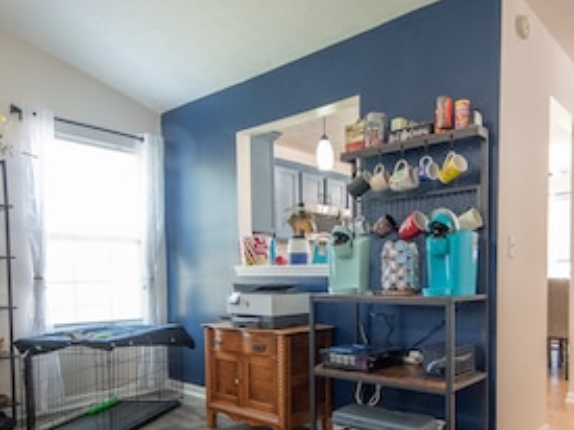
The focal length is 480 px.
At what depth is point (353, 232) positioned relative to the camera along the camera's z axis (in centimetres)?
283

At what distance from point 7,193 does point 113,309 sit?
3.91 ft

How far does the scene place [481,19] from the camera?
2556 millimetres

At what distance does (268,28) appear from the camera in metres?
3.40

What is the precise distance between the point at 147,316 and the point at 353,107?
2.64m

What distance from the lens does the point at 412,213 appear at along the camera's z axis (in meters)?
2.57

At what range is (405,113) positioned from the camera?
2.87 m

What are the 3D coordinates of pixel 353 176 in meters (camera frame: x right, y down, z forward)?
(0.45, -0.21, 3.03)

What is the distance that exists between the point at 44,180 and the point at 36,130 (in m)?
0.39

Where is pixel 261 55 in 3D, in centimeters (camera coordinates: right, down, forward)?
(-11, -107, 371)

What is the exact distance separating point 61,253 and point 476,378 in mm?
3470

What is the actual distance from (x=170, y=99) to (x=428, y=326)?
10.3 ft

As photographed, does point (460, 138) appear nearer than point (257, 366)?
Yes

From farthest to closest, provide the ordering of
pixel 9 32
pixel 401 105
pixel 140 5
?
1. pixel 9 32
2. pixel 140 5
3. pixel 401 105

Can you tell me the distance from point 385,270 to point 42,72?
330 centimetres

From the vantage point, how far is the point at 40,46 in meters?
4.41

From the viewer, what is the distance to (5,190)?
3945 millimetres

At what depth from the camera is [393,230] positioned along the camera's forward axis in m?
2.75

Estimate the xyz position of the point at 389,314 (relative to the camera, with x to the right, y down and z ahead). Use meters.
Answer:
(0.66, 0.63, 2.85)

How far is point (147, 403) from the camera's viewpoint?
4075mm

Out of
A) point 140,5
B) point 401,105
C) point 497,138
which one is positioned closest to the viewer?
point 497,138

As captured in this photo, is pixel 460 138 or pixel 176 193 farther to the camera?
pixel 176 193

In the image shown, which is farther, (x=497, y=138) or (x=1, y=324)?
(x=1, y=324)
